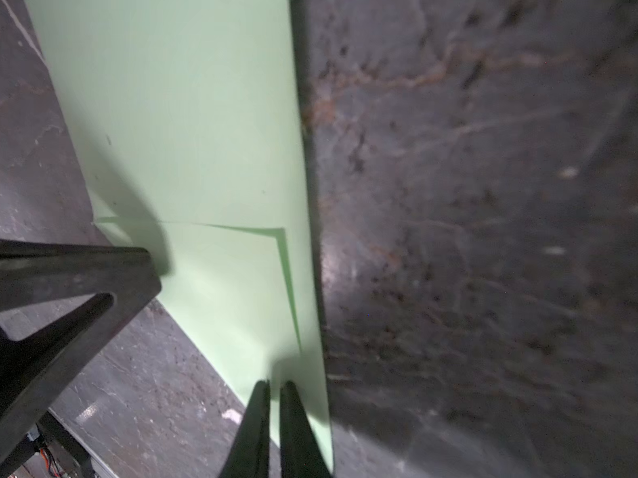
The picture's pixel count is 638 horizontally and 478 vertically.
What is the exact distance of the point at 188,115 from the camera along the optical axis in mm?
69

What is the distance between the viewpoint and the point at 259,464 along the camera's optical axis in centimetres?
6.3

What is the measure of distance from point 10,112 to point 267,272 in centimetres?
13.8

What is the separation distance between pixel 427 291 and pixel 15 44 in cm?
16.1

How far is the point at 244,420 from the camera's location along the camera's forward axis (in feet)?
0.23

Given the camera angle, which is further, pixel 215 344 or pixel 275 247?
pixel 215 344

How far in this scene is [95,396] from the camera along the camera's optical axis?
0.17m

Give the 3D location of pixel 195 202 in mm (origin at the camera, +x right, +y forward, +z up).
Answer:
(-39, 79, 11)

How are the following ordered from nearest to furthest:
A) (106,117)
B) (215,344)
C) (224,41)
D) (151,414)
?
(224,41), (106,117), (215,344), (151,414)

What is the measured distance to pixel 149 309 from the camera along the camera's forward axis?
4.37 inches

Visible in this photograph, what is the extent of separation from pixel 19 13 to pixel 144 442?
221mm

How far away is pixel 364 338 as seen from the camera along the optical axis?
0.255 ft

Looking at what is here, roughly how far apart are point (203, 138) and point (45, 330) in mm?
91

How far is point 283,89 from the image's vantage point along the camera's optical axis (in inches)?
2.39

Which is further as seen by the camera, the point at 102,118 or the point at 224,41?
the point at 102,118

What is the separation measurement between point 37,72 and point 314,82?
0.11m

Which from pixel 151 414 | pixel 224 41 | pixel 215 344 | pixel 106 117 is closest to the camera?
pixel 224 41

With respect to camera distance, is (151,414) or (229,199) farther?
(151,414)

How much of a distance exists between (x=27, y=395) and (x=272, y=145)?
0.10 m

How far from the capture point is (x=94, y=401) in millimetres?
178

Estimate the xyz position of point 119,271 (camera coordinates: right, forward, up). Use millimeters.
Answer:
(-64, 78, -10)

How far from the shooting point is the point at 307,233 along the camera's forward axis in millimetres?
71

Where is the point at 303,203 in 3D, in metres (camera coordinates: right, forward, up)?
(-0.005, 0.069, 0.008)
